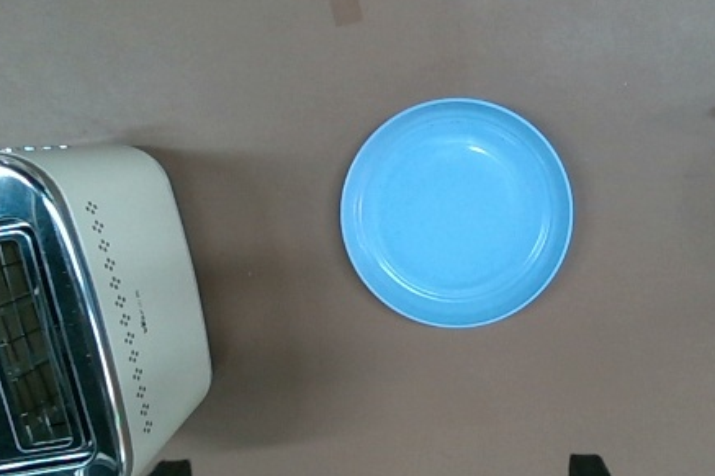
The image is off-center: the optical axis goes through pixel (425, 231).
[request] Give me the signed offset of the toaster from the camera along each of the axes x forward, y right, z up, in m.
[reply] (0.401, -0.236, -0.078)
